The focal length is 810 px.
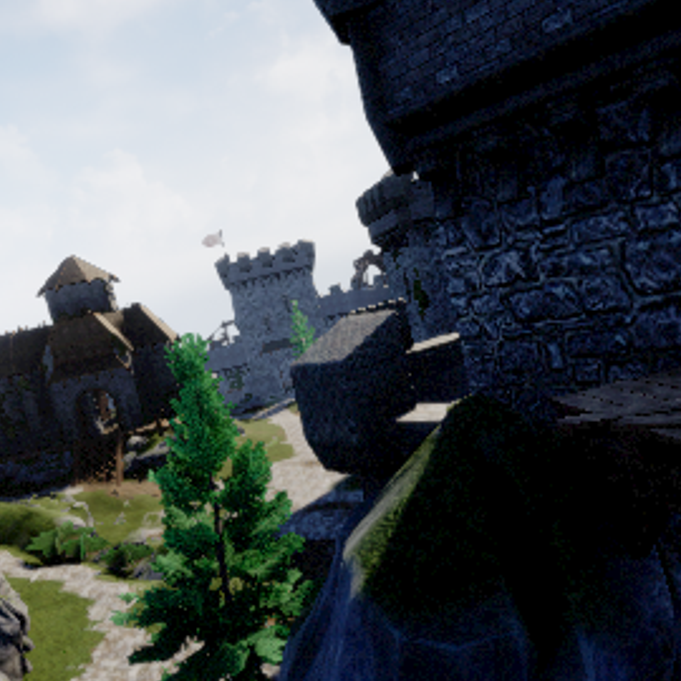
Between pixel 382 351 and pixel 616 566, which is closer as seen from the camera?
pixel 616 566

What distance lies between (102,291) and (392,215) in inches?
1074

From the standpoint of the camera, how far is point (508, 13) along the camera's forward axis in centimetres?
839

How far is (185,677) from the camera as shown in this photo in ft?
55.0

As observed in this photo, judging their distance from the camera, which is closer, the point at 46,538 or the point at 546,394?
the point at 546,394

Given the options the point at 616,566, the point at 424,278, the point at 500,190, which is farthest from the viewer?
the point at 424,278

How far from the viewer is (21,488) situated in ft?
180

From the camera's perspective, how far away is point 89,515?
151 ft

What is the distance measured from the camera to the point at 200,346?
1812 centimetres

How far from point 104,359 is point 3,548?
24168 mm

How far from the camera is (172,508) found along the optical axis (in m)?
18.5

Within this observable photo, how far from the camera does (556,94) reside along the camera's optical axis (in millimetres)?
8235

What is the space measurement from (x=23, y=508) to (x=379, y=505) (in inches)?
1385

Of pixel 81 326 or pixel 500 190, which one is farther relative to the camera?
pixel 81 326

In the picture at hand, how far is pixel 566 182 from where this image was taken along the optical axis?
883 centimetres

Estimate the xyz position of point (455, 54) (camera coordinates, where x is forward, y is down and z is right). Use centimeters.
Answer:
(902, -304, 122)

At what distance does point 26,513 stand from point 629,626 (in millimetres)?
38322

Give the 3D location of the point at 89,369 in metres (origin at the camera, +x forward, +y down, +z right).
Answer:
(59.54, 2.37, -18.82)

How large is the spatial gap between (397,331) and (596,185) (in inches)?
165

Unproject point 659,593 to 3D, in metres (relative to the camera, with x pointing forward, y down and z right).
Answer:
(7.02, 2.25, 2.78)

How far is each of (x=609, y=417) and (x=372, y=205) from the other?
149ft

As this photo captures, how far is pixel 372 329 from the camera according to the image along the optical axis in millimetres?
11843

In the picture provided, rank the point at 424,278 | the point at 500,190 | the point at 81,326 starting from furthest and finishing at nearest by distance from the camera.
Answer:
the point at 81,326
the point at 424,278
the point at 500,190
